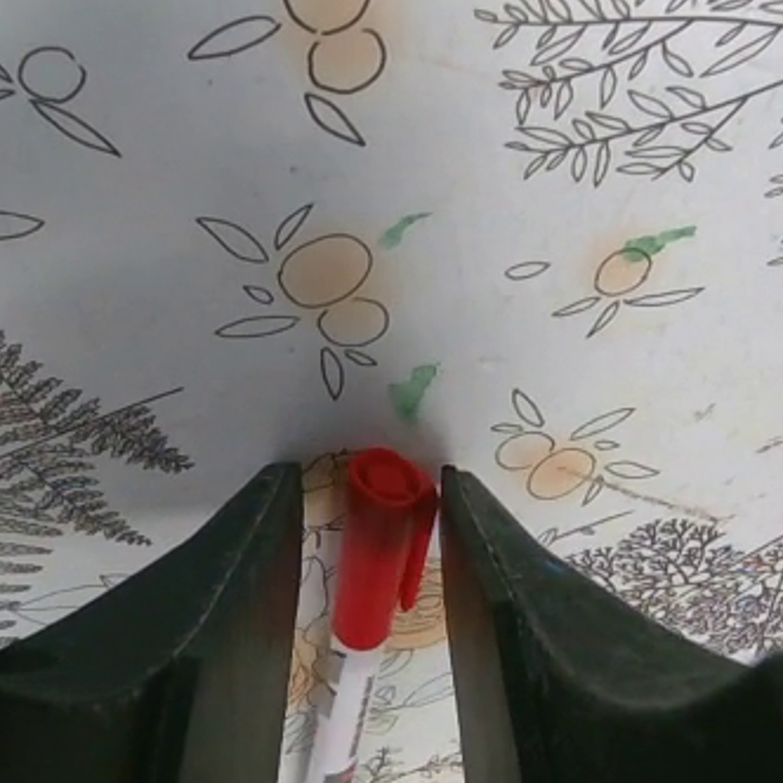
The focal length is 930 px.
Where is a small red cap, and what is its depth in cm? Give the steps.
Location: (392, 496)
Edges: (342, 546), (424, 554)
Size in the image = sqrt((424 - 342)^2 + (554 - 546)^2) = 82 px
Actual size: about 1.4 cm
Distance from the camera = focal length * actual size / size in the image = 930 * 1.4 / 82 = 15.9 cm
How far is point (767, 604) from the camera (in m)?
0.200
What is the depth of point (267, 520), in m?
0.120
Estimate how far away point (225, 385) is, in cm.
13.4
